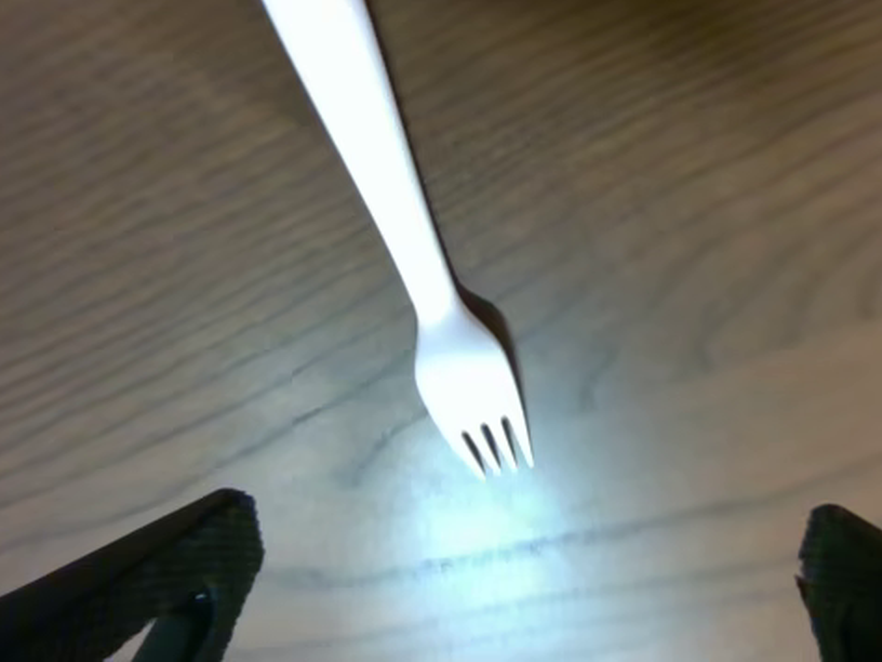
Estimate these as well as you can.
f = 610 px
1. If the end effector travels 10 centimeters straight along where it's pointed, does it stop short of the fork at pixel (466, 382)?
no
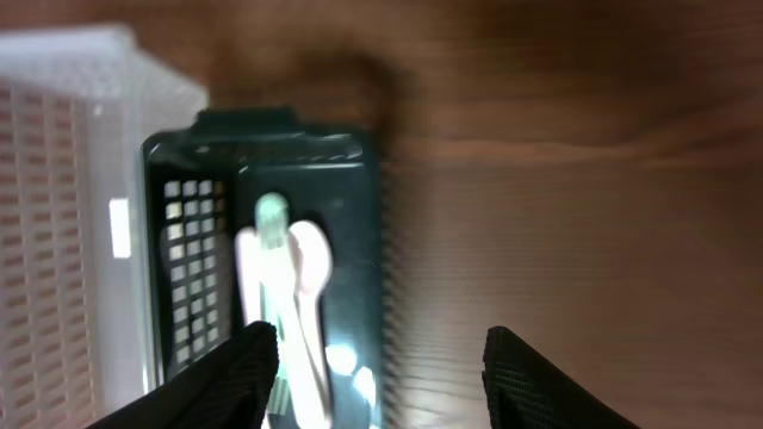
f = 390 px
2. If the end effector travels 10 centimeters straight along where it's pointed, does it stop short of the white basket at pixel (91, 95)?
yes
